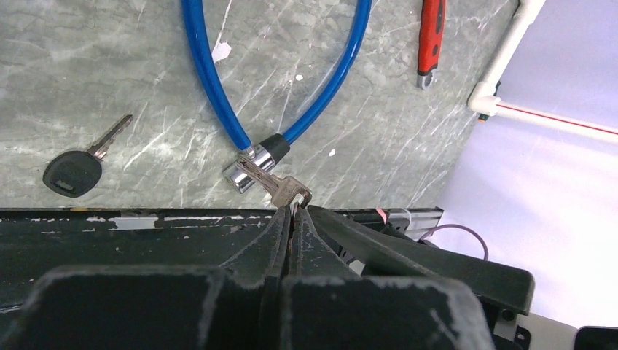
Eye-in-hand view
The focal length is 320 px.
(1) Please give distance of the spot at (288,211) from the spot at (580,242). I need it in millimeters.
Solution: 675 mm
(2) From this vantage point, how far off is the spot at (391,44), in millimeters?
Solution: 354 mm
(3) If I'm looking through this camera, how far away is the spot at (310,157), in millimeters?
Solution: 342 mm
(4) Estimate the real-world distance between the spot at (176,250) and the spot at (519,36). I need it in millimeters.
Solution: 632 mm
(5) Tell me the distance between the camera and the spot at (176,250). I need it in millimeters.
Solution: 271 mm
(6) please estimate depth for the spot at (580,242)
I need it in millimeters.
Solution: 569 mm
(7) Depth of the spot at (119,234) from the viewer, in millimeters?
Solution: 232 mm
